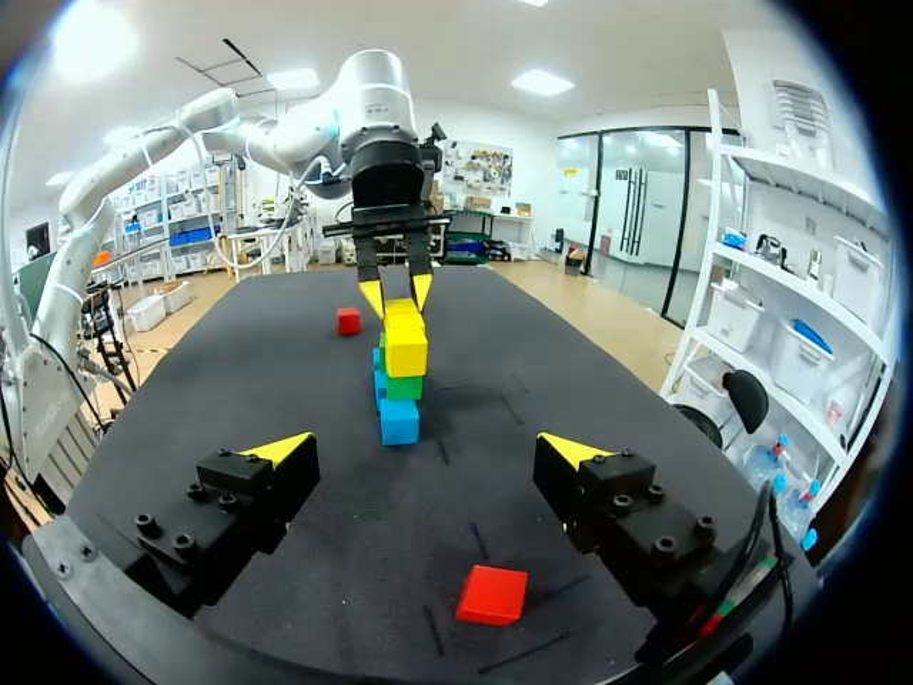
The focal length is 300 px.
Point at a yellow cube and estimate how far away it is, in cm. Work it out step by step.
Position in the image: (407, 343)
Opposite edges: (406, 326), (406, 376)
Apparent span = 376 - 326 = 50 px
True span ~ 4.0 cm
Depth = focal length * true span / apparent span = 300 * 4.0 / 50 = 24.0 cm
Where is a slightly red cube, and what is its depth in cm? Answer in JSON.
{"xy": [487, 581], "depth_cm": 11.5}
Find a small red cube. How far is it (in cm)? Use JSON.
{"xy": [350, 317], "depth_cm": 42.1}
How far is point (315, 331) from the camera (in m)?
0.43
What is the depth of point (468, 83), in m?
2.97
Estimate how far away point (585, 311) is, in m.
2.73
